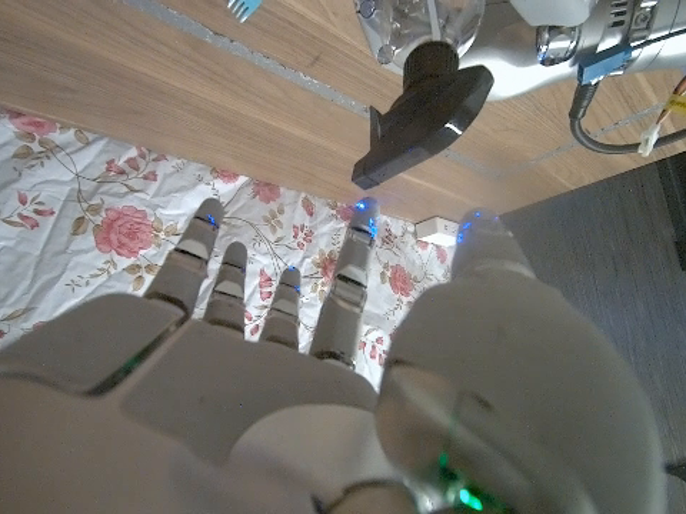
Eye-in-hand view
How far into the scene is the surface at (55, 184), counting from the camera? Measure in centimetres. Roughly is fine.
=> 44
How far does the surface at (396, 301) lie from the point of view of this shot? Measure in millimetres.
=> 763
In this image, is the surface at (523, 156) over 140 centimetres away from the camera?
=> No.
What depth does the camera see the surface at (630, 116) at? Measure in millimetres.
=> 560
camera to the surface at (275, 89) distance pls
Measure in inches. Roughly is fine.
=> 17
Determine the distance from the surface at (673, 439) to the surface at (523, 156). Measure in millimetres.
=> 1746
